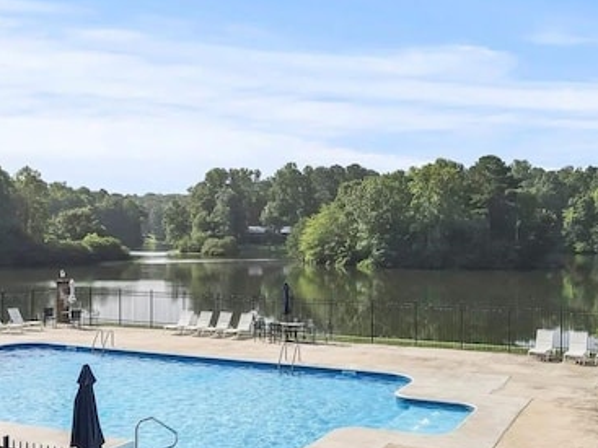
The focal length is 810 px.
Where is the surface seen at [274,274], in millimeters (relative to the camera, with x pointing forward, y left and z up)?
(68175, 2075, -4263)

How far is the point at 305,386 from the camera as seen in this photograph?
19.1 metres

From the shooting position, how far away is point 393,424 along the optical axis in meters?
15.9

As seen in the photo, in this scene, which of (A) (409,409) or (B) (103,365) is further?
(B) (103,365)

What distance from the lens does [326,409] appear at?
56.7 feet

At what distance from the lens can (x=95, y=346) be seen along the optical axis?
2297cm

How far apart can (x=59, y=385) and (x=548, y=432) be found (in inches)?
459

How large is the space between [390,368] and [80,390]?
451 inches

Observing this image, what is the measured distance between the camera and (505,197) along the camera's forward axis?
8070cm

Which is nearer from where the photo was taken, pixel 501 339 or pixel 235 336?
pixel 235 336

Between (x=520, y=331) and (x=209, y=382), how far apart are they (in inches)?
715

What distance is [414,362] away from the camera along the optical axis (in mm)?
20434

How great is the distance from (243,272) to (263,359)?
4873 centimetres

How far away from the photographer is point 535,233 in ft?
263

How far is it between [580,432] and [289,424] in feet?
18.1

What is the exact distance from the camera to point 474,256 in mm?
75680

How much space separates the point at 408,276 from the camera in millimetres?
67110

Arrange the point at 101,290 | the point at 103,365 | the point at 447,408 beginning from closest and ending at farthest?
the point at 447,408 → the point at 103,365 → the point at 101,290

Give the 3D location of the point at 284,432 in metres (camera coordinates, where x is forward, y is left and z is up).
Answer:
(15.49, 0.28, -4.01)

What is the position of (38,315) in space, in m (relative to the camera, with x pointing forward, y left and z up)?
(31.85, 10.39, -3.64)

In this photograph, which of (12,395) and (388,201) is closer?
(12,395)

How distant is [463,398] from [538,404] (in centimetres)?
148

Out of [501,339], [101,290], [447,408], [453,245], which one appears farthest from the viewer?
[453,245]
